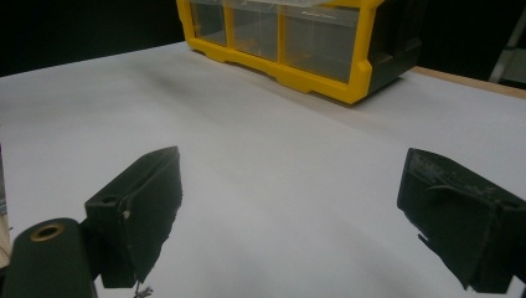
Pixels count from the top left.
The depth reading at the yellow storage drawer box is 30 centimetres.
